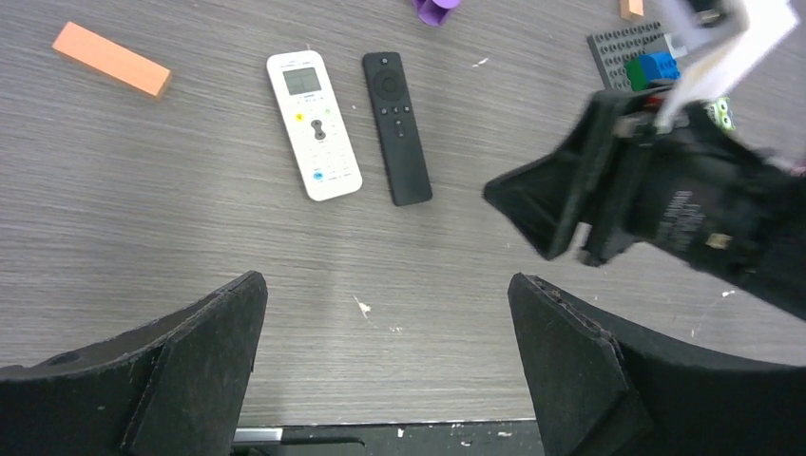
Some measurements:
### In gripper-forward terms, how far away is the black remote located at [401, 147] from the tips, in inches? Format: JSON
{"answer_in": 9.0}

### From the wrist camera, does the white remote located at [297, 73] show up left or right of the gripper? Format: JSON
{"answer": "left"}

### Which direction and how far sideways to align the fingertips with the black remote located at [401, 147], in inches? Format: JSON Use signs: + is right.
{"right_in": 0.1}

